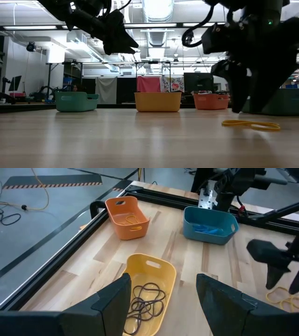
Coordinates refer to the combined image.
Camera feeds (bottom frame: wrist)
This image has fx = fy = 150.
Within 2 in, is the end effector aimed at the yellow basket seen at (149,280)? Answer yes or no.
No
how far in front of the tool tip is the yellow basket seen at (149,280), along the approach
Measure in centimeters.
20 cm in the pointing direction.
